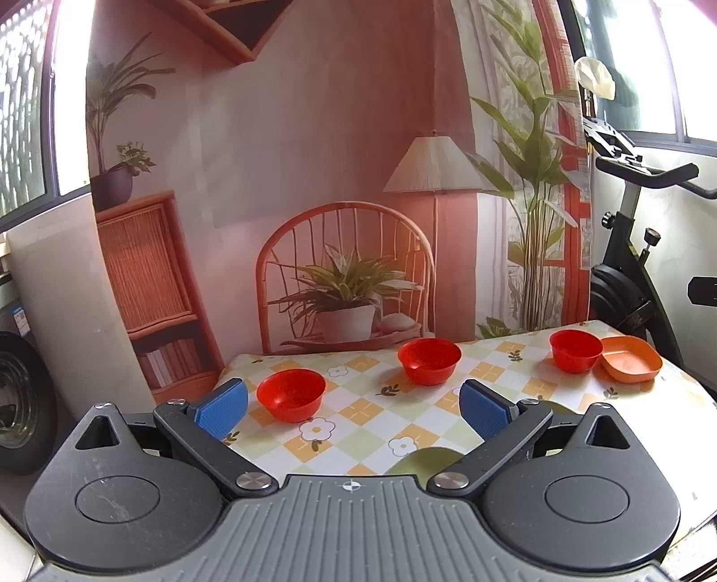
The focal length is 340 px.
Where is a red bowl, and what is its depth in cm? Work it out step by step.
Location: (290, 395)
Edges: (256, 395), (321, 395)
Size in pixels = 321 - 256 = 65 px
Real size ≈ 11.3 cm
Depth = focal length × real size / size in pixels = 340 × 11.3 / 65 = 59.1 cm
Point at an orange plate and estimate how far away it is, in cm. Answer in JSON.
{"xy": [628, 358], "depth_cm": 53.0}
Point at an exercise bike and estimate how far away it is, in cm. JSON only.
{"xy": [623, 296], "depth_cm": 77.1}
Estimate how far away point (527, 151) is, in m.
0.697
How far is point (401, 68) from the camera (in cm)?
58.6
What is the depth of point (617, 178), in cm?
93.8
